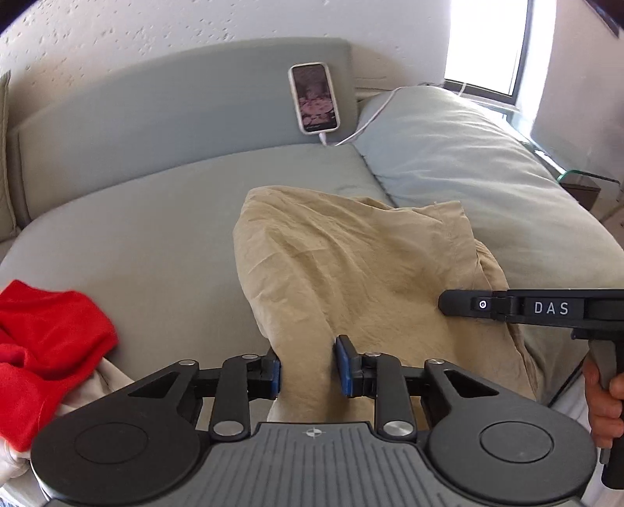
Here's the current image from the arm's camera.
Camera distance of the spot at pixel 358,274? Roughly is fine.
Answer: 17 cm
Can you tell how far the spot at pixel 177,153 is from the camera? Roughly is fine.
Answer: 53 cm
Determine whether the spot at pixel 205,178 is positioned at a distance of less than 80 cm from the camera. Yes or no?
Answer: yes
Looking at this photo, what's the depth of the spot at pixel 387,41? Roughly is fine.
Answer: 59 cm
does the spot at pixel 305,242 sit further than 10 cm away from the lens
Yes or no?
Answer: yes
